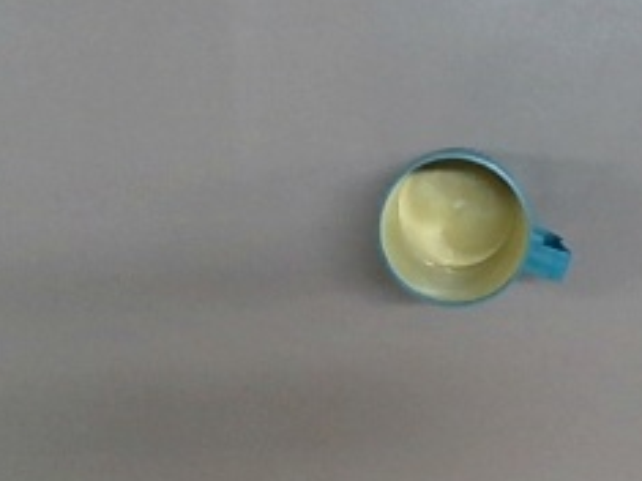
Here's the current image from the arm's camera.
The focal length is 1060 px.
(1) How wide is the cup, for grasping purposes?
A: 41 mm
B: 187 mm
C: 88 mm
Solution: C
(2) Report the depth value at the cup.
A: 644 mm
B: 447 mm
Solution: A
